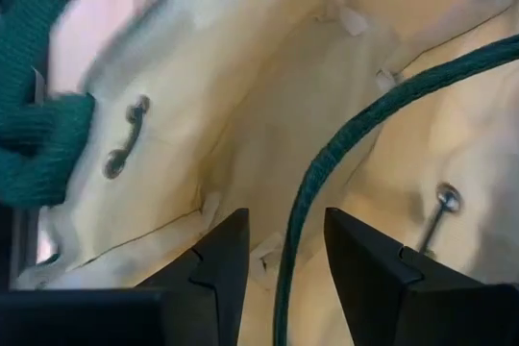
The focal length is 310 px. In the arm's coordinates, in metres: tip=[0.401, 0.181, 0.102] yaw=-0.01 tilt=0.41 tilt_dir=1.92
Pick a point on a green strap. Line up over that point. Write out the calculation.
Green strap: pixel (20, 138)
Spot straight below the gripper: (302, 201)
Gap right in the image ≈ -0.176 m
Gap up in the image ≈ 0.039 m
Image right, in the arm's axes = (cos(yaw), sin(yaw)) = (cos(-0.01), sin(-0.01)) = (1.000, -0.010)
Image up, in the arm's axes = (-sin(yaw), cos(yaw)) = (0.010, 1.000)
Move = gap right × image right + gap up × image up = -0.176 × (1.000, -0.010) + 0.039 × (0.010, 1.000) = (-0.176, 0.041) m
New position = tip + move = (0.401, 0.181) + (-0.176, 0.041) = (0.225, 0.222) m
Distance to move = √((-0.176)² + 0.041²) = 0.181 m
Lined up to begin with (within 0.02 m)? 0.181 ≥ 0.02, so no
